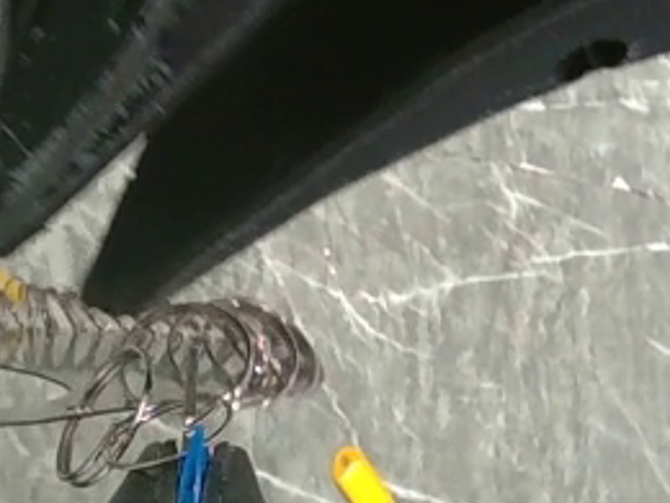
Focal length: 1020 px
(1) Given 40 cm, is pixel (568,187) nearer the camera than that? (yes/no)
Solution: no
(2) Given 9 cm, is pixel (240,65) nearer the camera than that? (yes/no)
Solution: no
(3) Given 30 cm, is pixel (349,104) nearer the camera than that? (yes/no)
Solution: yes
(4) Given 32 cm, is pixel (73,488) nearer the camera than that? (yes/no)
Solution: no
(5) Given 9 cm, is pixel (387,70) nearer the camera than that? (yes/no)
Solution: no
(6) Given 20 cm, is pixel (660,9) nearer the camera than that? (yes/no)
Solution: yes
